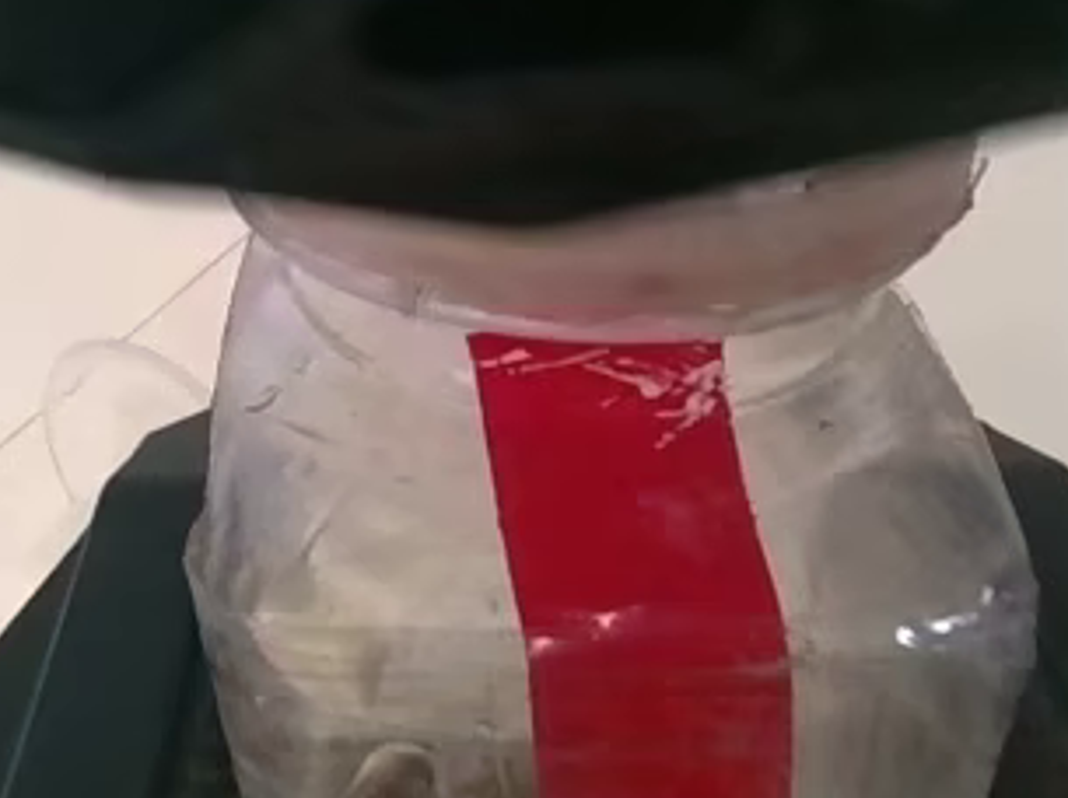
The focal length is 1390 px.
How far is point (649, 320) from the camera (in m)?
0.061
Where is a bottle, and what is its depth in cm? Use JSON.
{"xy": [607, 558], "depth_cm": 5.9}
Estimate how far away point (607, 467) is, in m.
0.062
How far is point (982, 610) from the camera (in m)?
0.060
